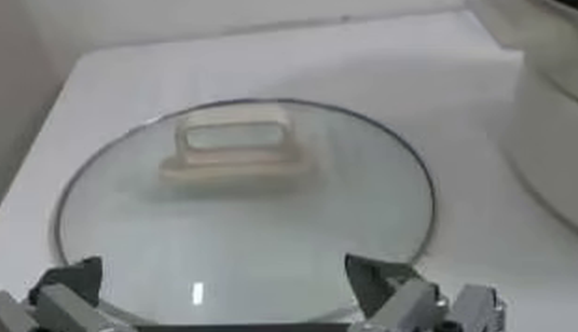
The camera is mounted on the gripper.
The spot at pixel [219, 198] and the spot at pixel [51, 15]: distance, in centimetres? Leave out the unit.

42.1

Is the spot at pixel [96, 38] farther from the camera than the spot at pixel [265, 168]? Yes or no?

yes

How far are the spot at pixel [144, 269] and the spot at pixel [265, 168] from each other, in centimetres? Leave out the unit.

11.3

